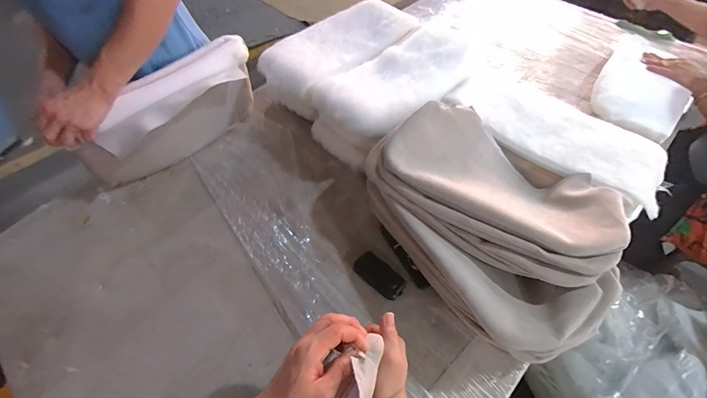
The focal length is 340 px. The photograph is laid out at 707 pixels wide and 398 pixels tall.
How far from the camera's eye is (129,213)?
2.598 ft

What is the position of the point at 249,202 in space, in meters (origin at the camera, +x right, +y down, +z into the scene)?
(-0.244, 0.007, 0.790)

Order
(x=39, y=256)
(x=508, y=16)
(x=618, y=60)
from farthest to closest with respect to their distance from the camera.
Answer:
(x=508, y=16), (x=618, y=60), (x=39, y=256)

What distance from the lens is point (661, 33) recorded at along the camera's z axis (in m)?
1.27

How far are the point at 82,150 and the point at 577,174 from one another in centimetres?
102.5

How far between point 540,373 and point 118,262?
1190 mm

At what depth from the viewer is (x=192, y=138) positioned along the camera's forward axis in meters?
0.87

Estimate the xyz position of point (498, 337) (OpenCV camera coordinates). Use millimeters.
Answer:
(215, 205, 502)

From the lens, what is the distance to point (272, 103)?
1.01 metres

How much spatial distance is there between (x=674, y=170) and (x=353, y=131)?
117.4cm

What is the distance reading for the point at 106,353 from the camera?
1.940ft

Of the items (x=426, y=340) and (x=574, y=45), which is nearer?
(x=426, y=340)

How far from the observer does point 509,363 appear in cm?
61.1

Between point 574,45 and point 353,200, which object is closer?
point 353,200

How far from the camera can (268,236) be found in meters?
0.73

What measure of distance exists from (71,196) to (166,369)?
529 millimetres

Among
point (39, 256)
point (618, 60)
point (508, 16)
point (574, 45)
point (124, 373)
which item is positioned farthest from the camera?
point (508, 16)

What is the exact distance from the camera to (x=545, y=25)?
131.2cm

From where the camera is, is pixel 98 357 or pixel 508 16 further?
pixel 508 16

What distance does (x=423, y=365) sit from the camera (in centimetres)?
59.7

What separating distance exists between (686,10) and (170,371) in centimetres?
176.3

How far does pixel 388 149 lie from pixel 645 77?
33.70 inches

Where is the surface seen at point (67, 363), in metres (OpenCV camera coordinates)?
(-0.495, 0.285, 0.585)
